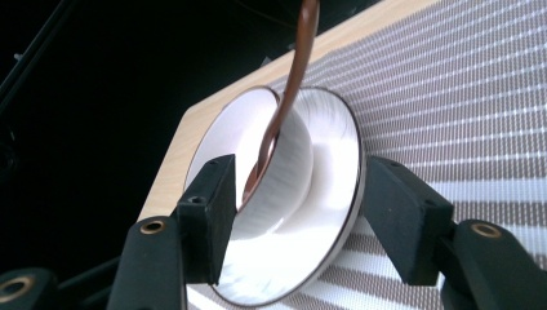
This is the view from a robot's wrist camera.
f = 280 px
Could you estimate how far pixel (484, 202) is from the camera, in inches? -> Roughly 5.5in from the viewpoint.
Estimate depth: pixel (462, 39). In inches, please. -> That's 7.4in.
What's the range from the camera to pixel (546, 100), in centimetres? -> Roughly 13.9cm from the viewpoint.
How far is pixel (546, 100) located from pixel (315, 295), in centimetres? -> Roughly 17.0cm in a straight line.
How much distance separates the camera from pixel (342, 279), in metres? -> It's 0.178m away.
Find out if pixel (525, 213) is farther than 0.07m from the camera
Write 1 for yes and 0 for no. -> 1
